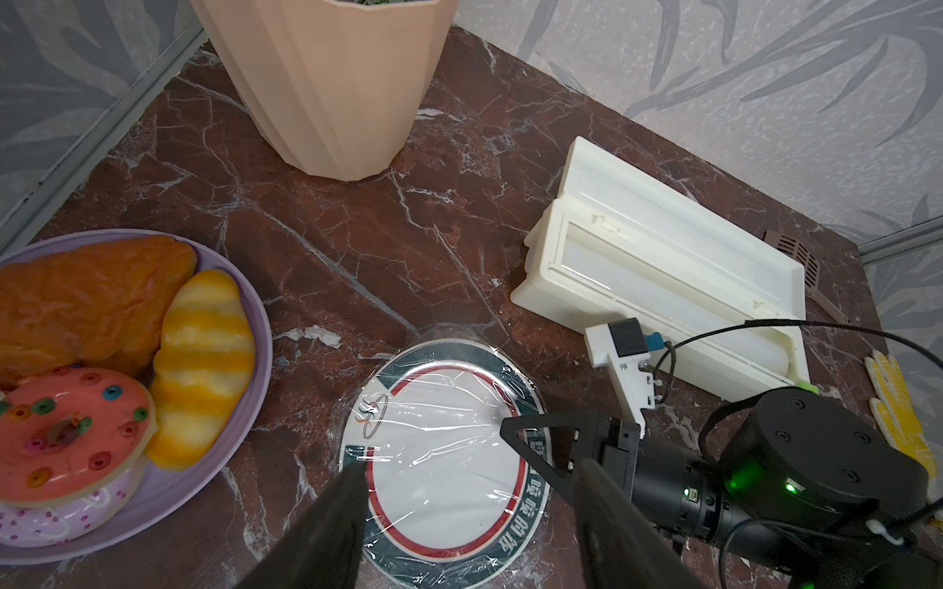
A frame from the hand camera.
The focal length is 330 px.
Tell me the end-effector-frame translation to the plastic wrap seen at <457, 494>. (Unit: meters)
0.011 to the left, 0.185 down, 0.119 forward
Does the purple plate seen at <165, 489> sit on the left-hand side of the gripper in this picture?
yes
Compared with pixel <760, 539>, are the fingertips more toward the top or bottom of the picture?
top
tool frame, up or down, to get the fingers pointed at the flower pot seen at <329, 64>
up
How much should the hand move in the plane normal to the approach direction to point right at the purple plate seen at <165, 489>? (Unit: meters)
0.202 to the left, 0.120 down
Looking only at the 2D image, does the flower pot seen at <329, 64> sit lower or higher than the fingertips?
higher
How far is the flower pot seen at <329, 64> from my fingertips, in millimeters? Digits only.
239
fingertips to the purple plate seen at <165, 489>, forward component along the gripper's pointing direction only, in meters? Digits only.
0.078
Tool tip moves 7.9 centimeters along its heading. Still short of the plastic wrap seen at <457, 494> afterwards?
yes
